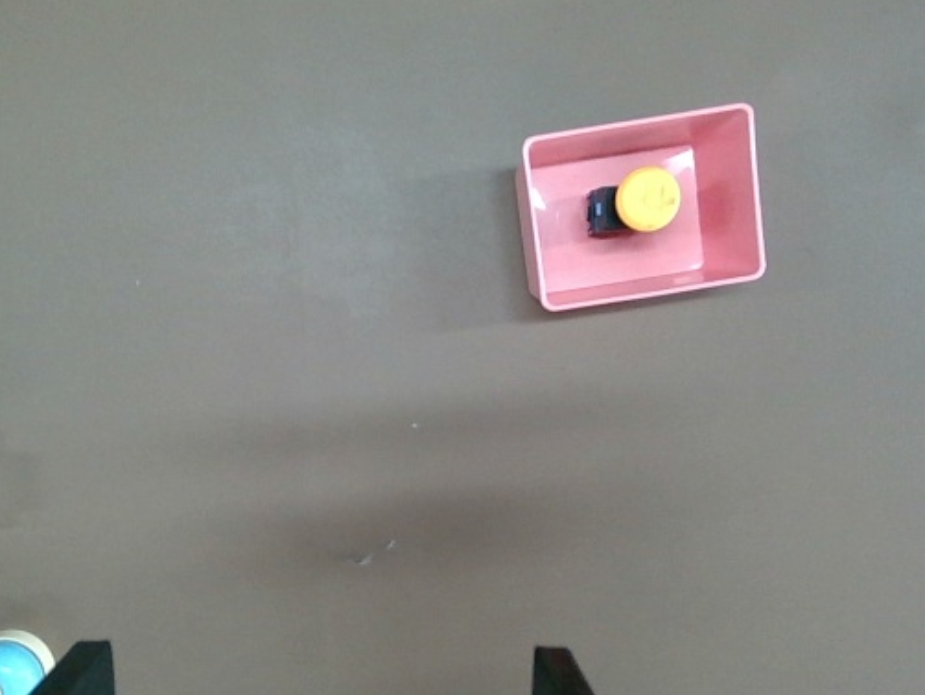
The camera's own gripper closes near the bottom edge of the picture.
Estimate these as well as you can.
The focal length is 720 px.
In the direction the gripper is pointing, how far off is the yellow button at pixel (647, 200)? 0.290 m.
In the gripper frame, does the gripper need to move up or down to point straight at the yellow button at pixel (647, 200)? Up.
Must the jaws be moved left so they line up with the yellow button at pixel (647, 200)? No
